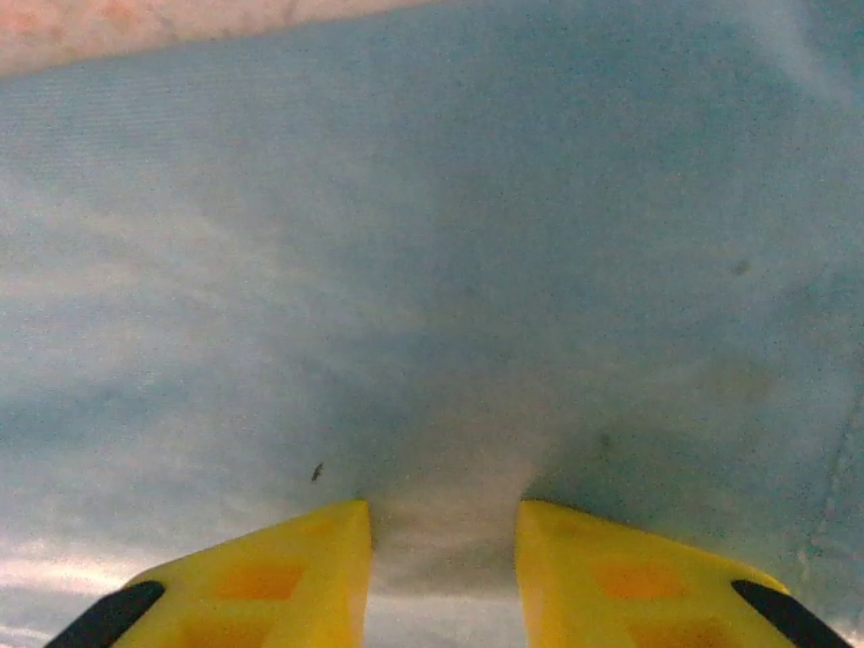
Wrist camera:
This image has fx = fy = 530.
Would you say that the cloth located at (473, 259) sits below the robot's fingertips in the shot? no
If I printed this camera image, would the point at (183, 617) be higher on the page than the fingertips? no
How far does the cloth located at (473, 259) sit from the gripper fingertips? 2 in
